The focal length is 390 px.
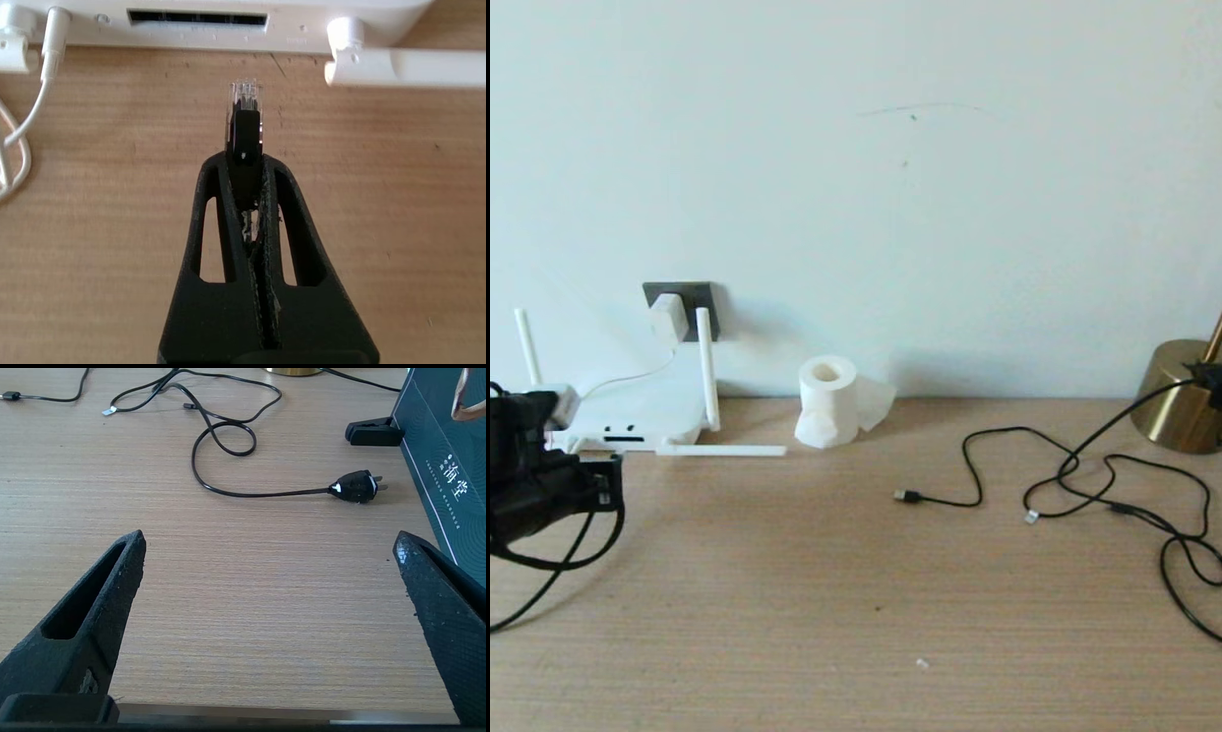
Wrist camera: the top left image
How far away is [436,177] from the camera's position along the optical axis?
0.19m

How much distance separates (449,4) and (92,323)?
23.5 centimetres

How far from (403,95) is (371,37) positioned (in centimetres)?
3.4

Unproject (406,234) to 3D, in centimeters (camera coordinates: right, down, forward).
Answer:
(7.3, 2.4, 18.0)

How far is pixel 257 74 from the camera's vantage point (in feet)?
0.63

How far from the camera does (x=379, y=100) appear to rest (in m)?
0.20

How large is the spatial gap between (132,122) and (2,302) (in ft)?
0.32

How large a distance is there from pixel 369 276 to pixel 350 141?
0.204 feet

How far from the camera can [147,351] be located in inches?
6.16

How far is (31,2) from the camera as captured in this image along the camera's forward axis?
6.11 inches

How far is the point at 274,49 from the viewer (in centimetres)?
19.3

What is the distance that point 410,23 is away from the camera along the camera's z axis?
7.06 inches

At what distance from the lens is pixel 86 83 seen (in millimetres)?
184

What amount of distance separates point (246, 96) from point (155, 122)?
0.217 ft

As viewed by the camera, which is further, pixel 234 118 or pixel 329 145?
pixel 329 145

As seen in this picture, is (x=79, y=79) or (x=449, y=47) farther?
(x=449, y=47)

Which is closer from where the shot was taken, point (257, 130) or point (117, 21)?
point (257, 130)

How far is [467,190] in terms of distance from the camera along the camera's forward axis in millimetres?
187

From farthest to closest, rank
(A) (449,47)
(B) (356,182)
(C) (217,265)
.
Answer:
(A) (449,47) > (B) (356,182) > (C) (217,265)

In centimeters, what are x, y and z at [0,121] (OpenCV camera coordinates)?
(-11.6, -2.9, 17.4)

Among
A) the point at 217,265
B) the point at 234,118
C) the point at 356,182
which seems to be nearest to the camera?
the point at 234,118

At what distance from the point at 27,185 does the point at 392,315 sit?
0.17m

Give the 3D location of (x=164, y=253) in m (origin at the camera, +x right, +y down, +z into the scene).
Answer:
(-0.035, 0.031, 0.167)
